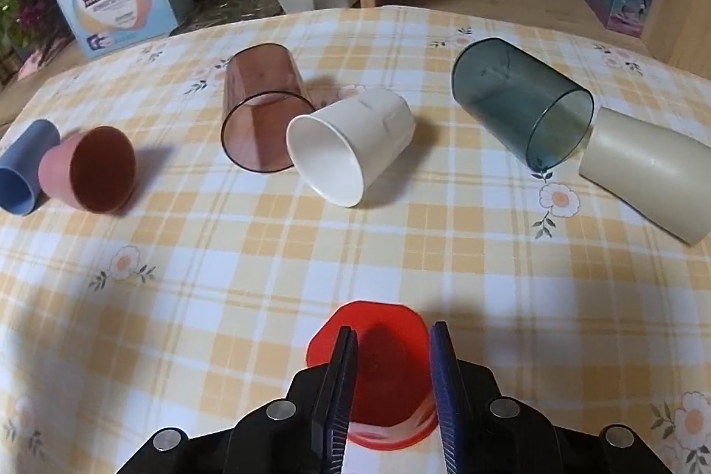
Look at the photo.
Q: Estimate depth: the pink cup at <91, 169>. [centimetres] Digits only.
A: 22.5
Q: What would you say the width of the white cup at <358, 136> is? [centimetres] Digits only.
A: 5.3
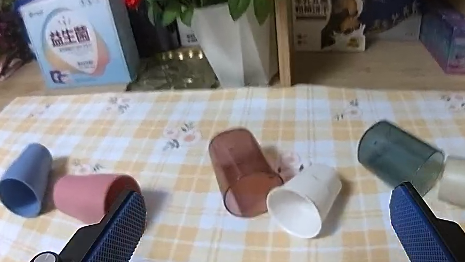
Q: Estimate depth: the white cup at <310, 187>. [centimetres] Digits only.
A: 32.0
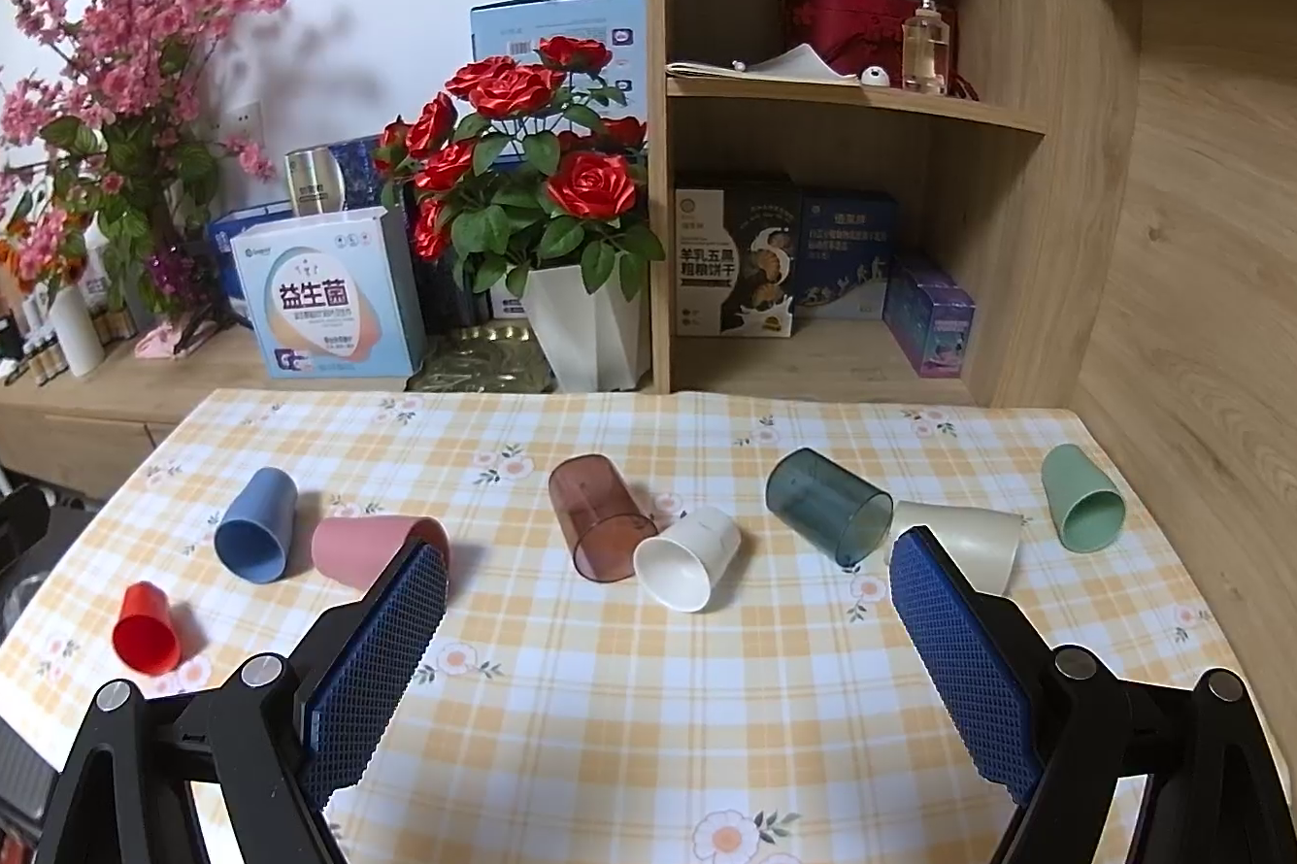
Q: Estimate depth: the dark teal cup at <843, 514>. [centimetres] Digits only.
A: 43.8
